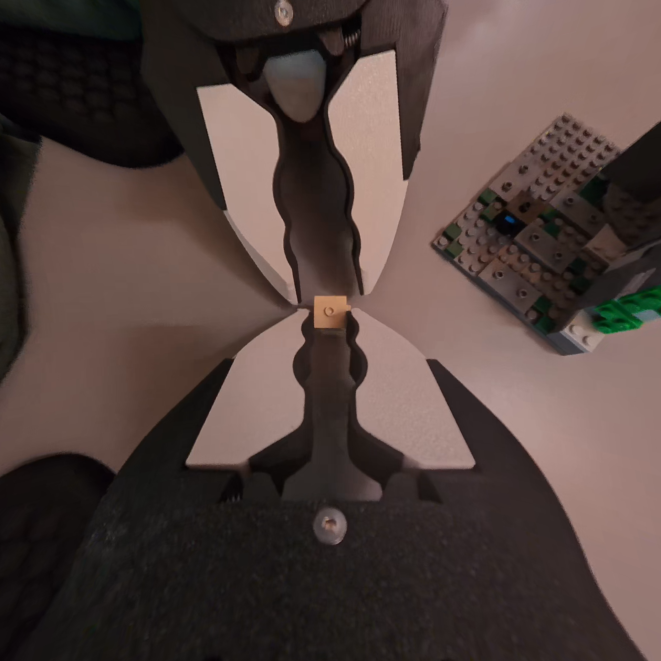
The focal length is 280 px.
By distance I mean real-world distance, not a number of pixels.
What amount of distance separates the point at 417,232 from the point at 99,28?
24.3 cm

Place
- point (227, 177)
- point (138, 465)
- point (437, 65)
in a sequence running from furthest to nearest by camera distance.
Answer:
point (437, 65) > point (227, 177) > point (138, 465)

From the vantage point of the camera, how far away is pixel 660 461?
0.464 ft

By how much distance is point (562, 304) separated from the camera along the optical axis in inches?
6.09

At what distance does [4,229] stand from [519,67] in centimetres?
35.7

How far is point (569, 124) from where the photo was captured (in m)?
0.180

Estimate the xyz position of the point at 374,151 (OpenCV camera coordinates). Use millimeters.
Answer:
(17, -70, 109)

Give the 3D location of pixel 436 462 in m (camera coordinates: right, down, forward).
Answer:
(0.024, 0.030, 0.063)

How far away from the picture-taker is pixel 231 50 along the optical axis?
0.328 feet

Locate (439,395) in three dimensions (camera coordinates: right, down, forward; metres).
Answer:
(0.032, 0.019, 0.081)

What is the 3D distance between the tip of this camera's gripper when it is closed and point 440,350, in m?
0.067

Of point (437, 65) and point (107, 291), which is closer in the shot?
point (107, 291)

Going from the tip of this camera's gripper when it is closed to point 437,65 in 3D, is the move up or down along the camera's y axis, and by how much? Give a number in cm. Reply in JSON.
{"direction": "up", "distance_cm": 17.9}

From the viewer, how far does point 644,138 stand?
0.461 feet

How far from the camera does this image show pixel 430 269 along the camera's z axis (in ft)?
0.551

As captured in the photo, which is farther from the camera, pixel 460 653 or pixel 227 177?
pixel 227 177

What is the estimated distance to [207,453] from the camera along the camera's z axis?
65 mm

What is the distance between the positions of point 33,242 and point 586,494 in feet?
1.177

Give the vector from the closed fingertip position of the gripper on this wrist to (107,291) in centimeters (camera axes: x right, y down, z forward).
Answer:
(-14.1, -1.6, 3.1)

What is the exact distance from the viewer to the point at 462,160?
0.594 ft

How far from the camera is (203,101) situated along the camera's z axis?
0.329 feet

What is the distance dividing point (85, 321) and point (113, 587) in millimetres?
181

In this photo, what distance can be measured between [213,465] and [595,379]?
0.630 feet

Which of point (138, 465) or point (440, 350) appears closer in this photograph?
point (138, 465)

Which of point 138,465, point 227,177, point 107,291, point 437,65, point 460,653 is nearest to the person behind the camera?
point 460,653

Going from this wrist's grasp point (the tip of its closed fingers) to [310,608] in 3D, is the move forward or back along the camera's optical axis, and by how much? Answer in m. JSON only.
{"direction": "back", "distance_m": 0.104}

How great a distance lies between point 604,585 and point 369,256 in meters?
0.192
